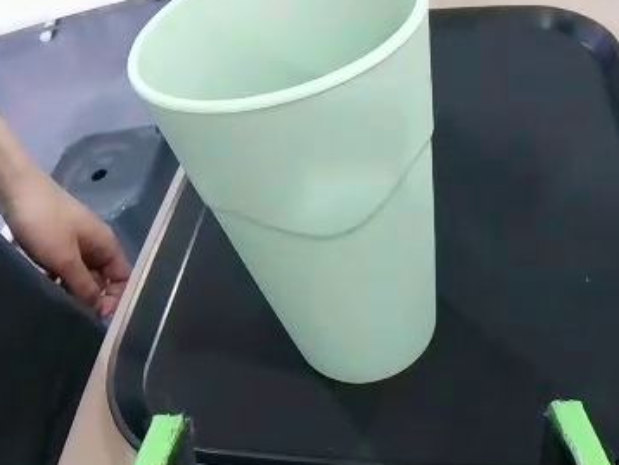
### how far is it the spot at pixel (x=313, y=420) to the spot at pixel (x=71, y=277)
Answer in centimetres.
About 24.0cm.

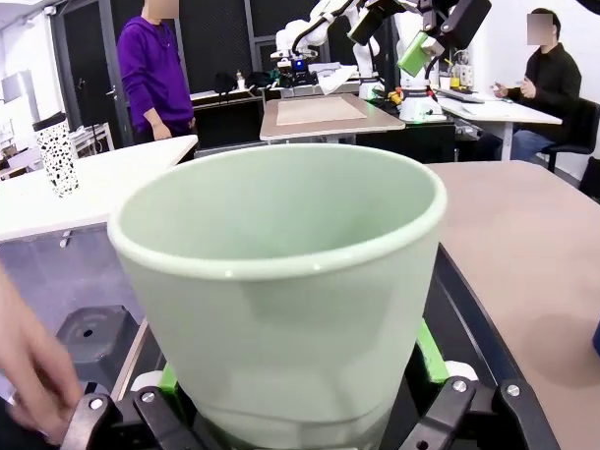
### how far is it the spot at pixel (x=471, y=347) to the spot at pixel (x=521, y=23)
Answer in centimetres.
About 410.5cm.

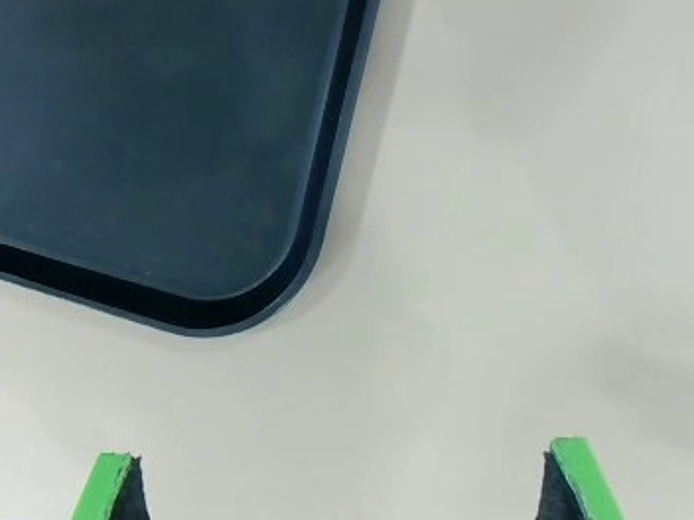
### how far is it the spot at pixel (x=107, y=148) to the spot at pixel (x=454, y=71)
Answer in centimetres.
About 15.9cm.

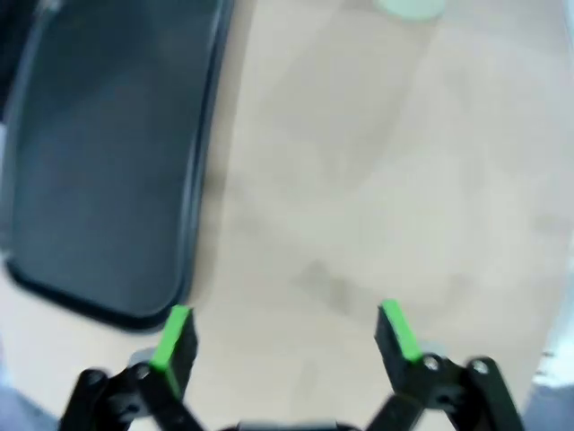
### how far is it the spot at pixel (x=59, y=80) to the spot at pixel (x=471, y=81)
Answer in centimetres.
About 37.5cm.

